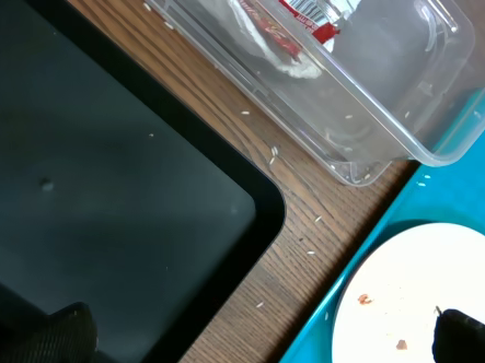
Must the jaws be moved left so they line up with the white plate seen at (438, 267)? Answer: nope
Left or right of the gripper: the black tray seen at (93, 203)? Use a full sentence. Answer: Relative to the gripper, the black tray seen at (93, 203) is on the left.
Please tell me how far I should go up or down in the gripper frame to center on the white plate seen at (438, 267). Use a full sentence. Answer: The up/down offset of the white plate seen at (438, 267) from the tool axis, in the end effector's frame, is 11.5 cm down.
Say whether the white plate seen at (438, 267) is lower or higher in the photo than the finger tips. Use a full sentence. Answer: The white plate seen at (438, 267) is higher in the photo.
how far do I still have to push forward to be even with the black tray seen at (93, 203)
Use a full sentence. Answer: The black tray seen at (93, 203) lies ahead of the gripper tips, along the gripper axis, by 14.1 cm.
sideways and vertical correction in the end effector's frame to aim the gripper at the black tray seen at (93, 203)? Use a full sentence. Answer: To line the gripper up with the black tray seen at (93, 203) in its own frame, it should move 11.6 cm left and 3.6 cm down.
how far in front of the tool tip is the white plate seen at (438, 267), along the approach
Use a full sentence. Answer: To be level with the white plate seen at (438, 267), the gripper must still advance 17.6 cm.
